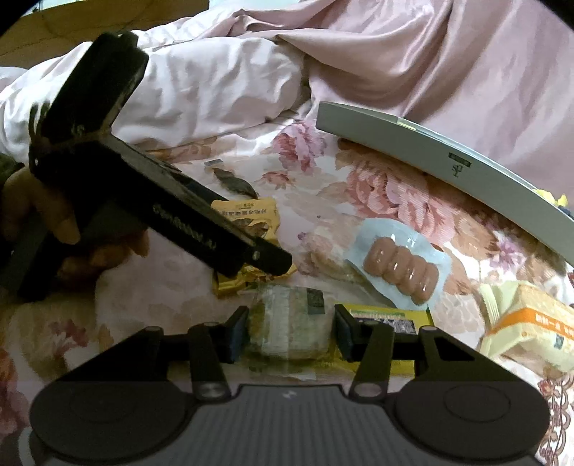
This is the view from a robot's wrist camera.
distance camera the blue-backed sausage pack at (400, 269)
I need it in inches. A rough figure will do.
7

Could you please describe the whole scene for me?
Several packets, including a light blue one with brown sausage-like shapes, lie on a flowery cloth with a grey tray behind them. Bunched pink and white fabric fills the background. A black gripper is at the bottom, and a hand holds another black device on the left.

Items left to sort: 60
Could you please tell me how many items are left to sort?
There are 60 items left to sort.

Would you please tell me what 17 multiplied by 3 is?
It is 51.

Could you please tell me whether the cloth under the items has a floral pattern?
Yes, it does.

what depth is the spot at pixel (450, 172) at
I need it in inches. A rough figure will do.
8

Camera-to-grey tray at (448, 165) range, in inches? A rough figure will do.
8

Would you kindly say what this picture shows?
It shows a black gripper holding a clear-wrapped item above a patterned cloth, with several packaged items nearby.

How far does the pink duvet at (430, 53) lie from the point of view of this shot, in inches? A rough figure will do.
14

